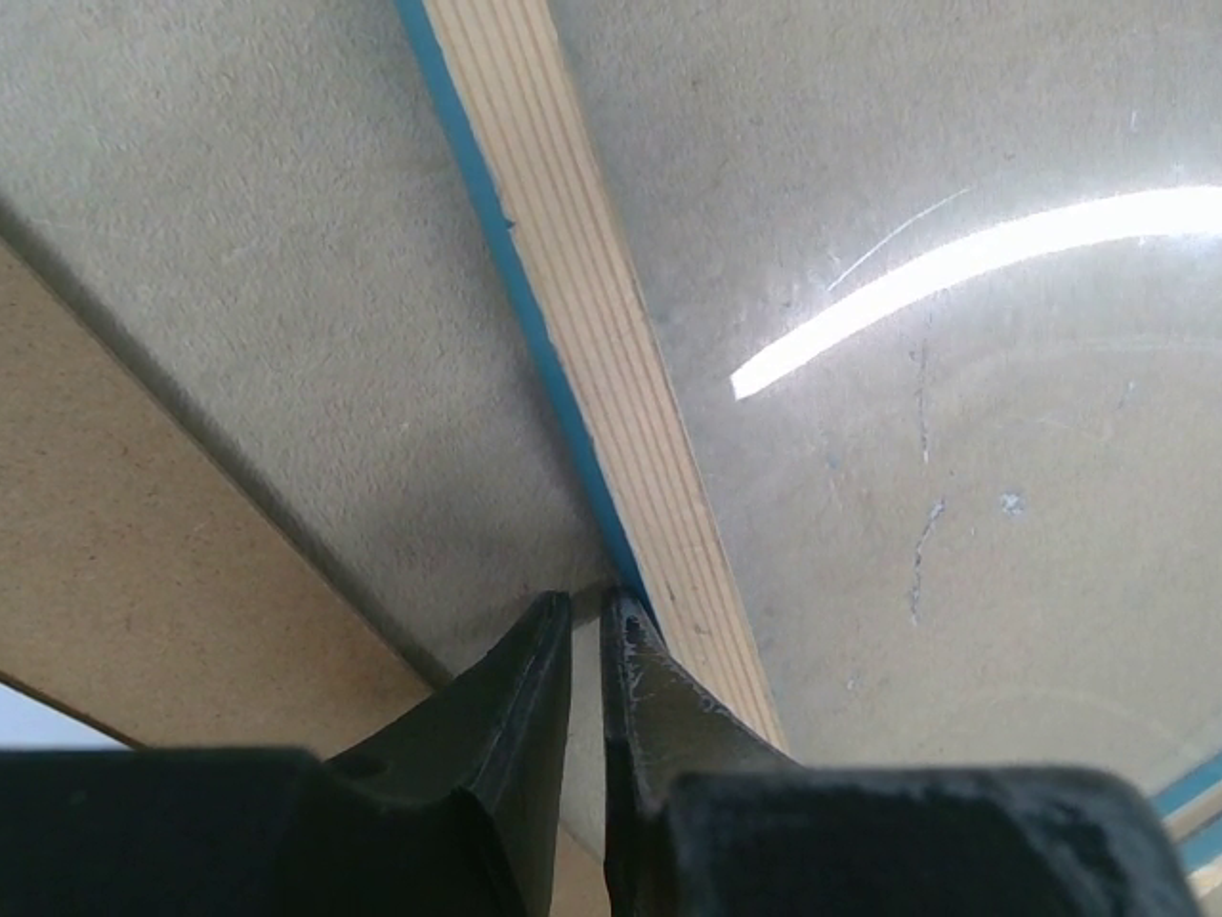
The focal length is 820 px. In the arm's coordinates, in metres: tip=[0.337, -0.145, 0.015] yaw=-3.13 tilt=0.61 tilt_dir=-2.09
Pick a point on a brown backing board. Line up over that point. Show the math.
Brown backing board: pixel (31, 524)
Going straight down, the gripper lands at: (582, 596)
Gap right in the picture: about -0.081 m
Gap up in the picture: about 0.027 m
Picture right, in the arm's axes = (cos(yaw), sin(yaw)) = (cos(-3.13), sin(-3.13)) = (-1.000, -0.012)
Picture up, in the arm's axes = (-sin(yaw), cos(yaw)) = (0.012, -1.000)
Move = gap right * picture right + gap up * picture up = -0.081 * (-1.000, -0.012) + 0.027 * (0.012, -1.000) = (0.081, -0.026) m
Target = tip + move = (0.337, -0.145) + (0.081, -0.026) = (0.418, -0.171) m
Length of the move = sqrt(0.081^2 + (-0.026)^2) = 0.085 m
Lined up already (within 0.02 m)? 0.085 >= 0.02, so no
